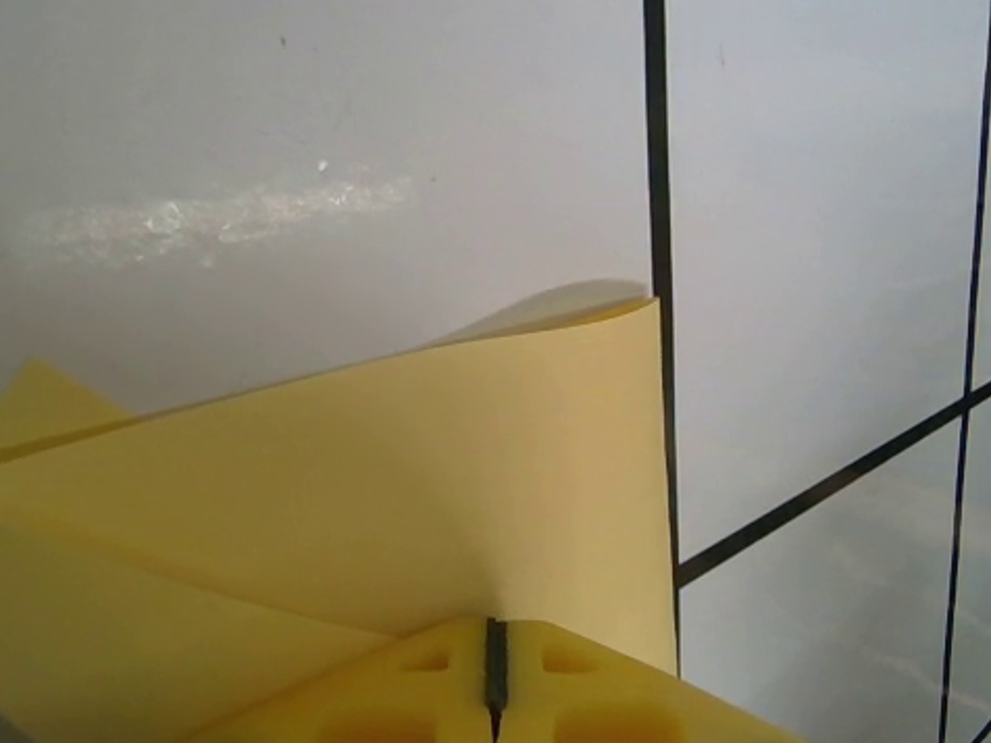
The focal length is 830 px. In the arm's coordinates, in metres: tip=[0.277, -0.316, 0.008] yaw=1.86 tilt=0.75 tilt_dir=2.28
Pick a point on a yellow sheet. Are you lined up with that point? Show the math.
Yellow sheet: at (294, 523)
Spot straight below the gripper: (482, 652)
Offset right in the picture ≈ -0.023 m
Offset up in the picture ≈ 0.021 m
Picture right, in the arm's axes = (cos(yaw), sin(yaw)) = (cos(1.86), sin(1.86)) = (-0.285, 0.958)
Picture up, in the arm's axes = (-sin(yaw), cos(yaw)) = (-0.958, -0.285)
Move = offset right * picture right + offset up * picture up = -0.023 * (-0.285, 0.958) + 0.021 * (-0.958, -0.285) = (-0.014, -0.028) m
Target = tip + move = (0.277, -0.316) + (-0.014, -0.028) = (0.263, -0.344) m
Distance to move = sqrt((-0.014)^2 + (-0.028)^2) = 0.031 m
Lined up (within 0.02 m)? 0.031 >= 0.02, so no
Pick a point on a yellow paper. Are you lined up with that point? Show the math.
Yellow paper: at (100, 656)
Spot straight below the gripper: (482, 652)
Offset right in the picture ≈ -0.041 m
Offset up in the picture ≈ 0.014 m
Picture right, in the arm's axes = (cos(yaw), sin(yaw)) = (cos(1.86), sin(1.86)) = (-0.285, 0.958)
Picture up, in the arm's axes = (-sin(yaw), cos(yaw)) = (-0.958, -0.285)
Move = offset right * picture right + offset up * picture up = -0.041 * (-0.285, 0.958) + 0.014 * (-0.958, -0.285) = (-0.002, -0.043) m
Target = tip + move = (0.277, -0.316) + (-0.002, -0.043) = (0.275, -0.359) m
Distance to move = sqrt((-0.002)^2 + (-0.043)^2) = 0.043 m
Lined up (within 0.02 m)? 0.043 >= 0.02, so no
